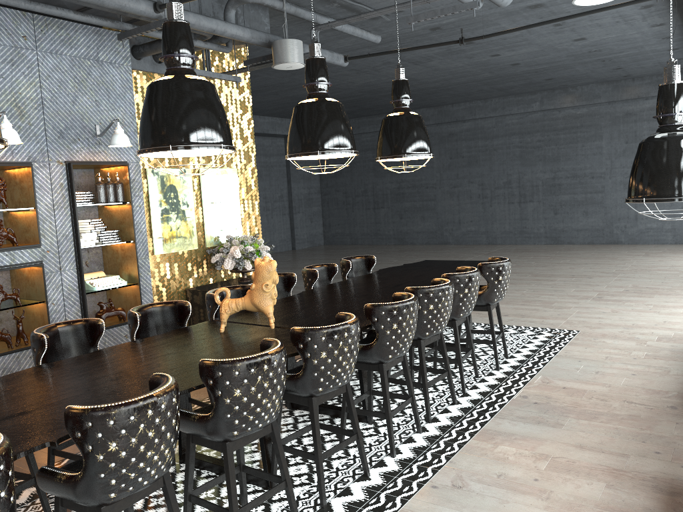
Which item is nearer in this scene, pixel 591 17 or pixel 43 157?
pixel 43 157

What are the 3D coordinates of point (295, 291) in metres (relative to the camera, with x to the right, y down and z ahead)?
(-0.91, 0.80, 11.60)

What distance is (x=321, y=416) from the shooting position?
16.3ft

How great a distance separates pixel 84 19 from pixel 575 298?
25.2ft

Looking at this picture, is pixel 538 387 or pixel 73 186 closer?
pixel 538 387

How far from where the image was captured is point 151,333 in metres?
4.53

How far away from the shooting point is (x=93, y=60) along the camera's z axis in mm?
6410

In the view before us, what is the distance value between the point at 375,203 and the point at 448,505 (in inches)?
669

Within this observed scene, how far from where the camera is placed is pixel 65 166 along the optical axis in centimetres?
614

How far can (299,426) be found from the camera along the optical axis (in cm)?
479

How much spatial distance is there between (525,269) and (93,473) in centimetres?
1142

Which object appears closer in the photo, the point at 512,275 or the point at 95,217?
the point at 95,217

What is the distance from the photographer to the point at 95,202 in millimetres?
7080

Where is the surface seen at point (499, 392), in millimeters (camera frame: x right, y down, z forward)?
(1414, 1271, 5281)

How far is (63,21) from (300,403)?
4908 millimetres

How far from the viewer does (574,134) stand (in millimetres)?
16346

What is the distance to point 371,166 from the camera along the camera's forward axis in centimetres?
2010

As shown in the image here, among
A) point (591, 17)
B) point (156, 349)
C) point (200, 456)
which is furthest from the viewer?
point (591, 17)

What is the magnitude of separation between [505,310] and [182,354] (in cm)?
603

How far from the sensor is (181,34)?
11.9 ft

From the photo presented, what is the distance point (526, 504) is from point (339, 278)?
9.62 metres

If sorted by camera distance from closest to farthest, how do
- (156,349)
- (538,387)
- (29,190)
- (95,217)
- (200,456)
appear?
1. (156,349)
2. (200,456)
3. (538,387)
4. (29,190)
5. (95,217)

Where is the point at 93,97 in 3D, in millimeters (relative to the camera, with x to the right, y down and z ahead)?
(-2689, -1650, 6402)
